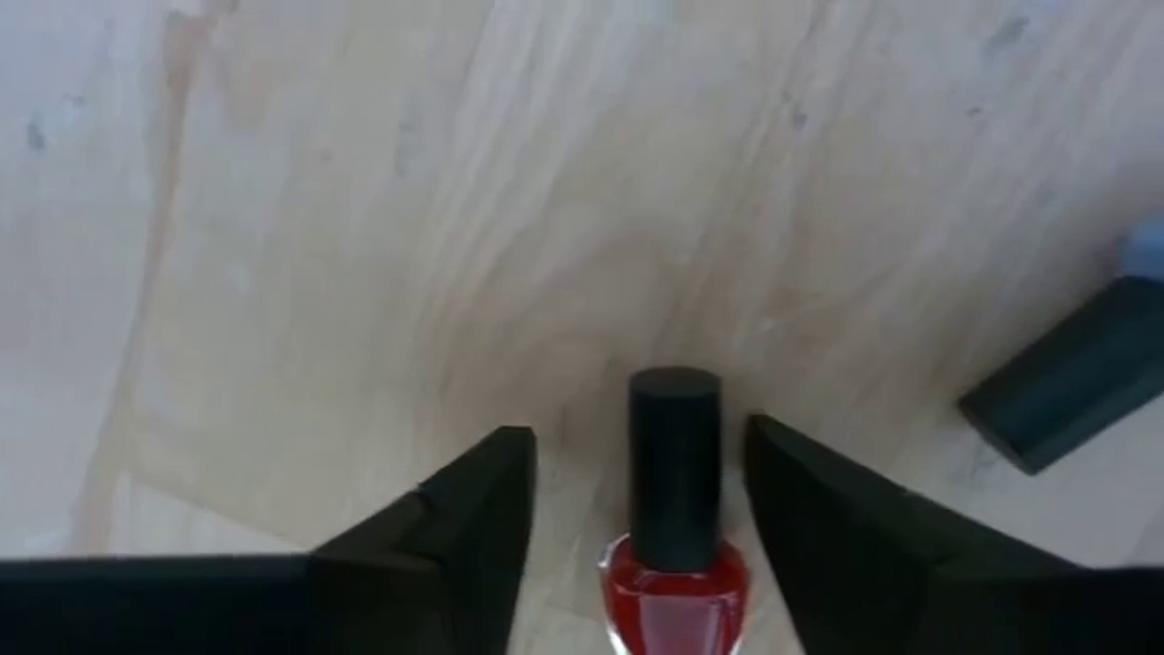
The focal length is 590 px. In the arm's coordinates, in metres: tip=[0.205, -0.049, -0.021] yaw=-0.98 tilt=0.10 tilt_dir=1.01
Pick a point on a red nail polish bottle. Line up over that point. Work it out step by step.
Red nail polish bottle: at (673, 572)
Going straight down, the gripper lands at: (641, 436)
Error right in the image ≈ 0.004 m
Error up in the image ≈ -0.012 m
Image right, in the arm's axes = (cos(yaw), sin(yaw)) = (cos(-0.98), sin(-0.98)) = (0.557, -0.830)
Image up, in the arm's axes = (-sin(yaw), cos(yaw)) = (0.830, 0.557)
Move = error right × image right + error up × image up = 0.004 × (0.557, -0.830) + (-0.012) × (0.830, 0.557) = (-0.008, -0.010) m
Goal = tip + move = (0.205, -0.049) + (-0.008, -0.010) = (0.197, -0.059) m
Distance to move = √((-0.008)² + (-0.010)²) = 0.013 m
Lined up already (within 0.02 m)? 0.013 < 0.02, so yes
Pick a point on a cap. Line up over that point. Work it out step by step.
Cap: at (673, 392)
Going straight down, the gripper lands at: (641, 436)
Error right in the image ≈ 0.003 m
Error up in the image ≈ 0.016 m
Image right, in the arm's axes = (cos(yaw), sin(yaw)) = (cos(-0.98), sin(-0.98)) = (0.557, -0.830)
Image up, in the arm's axes = (-sin(yaw), cos(yaw)) = (0.830, 0.557)
Move = error right × image right + error up × image up = 0.003 × (0.557, -0.830) + 0.016 × (0.830, 0.557) = (0.015, 0.006) m
Goal = tip + move = (0.205, -0.049) + (0.015, 0.006) = (0.220, -0.043) m
Distance to move = √(0.015² + 0.006²) = 0.016 m
Lined up already (within 0.02 m)? 0.016 < 0.02, so yes
